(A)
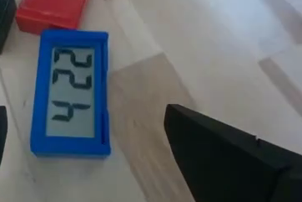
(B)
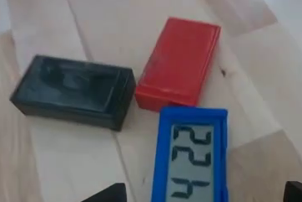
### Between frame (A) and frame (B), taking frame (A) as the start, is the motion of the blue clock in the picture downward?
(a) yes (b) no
(a) yes

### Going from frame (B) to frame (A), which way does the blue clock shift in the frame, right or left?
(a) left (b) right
(a) left

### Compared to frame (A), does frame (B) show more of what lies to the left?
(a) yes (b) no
(a) yes

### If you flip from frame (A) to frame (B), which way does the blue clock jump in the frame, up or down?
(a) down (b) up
(a) down

